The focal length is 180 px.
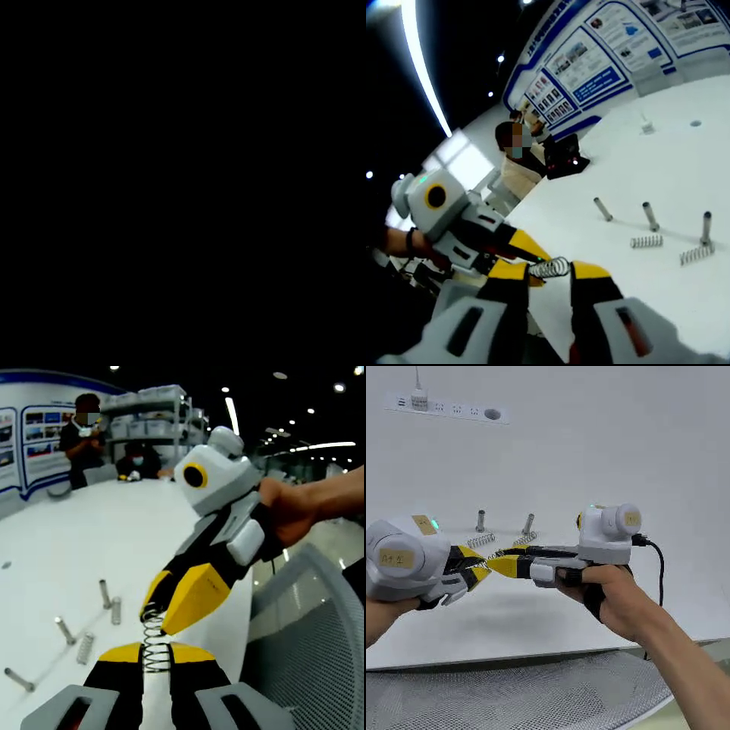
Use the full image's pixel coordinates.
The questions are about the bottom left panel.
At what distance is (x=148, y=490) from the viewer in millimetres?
1080

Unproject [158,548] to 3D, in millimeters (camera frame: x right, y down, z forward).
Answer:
(-62, 0, 471)

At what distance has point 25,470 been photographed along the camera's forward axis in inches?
54.32

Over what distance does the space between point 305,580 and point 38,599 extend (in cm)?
48.4

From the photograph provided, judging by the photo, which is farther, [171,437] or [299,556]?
[171,437]

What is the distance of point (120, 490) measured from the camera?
1.083m

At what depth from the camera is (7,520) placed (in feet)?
1.982

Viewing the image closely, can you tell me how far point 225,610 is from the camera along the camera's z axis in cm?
30.6

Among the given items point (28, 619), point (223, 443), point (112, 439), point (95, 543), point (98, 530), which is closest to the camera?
point (223, 443)

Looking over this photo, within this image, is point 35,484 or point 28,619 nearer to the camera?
point 28,619

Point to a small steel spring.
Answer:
(152, 644)

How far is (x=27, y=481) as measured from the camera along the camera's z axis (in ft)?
4.775

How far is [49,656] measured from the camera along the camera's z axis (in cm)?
17.2

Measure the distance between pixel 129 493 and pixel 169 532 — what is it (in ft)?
1.934

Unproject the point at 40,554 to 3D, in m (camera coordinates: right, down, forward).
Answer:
(-0.383, 0.014, 0.384)

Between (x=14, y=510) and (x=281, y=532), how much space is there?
3.952ft

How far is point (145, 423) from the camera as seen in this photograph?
6.732 ft

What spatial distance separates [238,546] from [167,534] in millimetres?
435
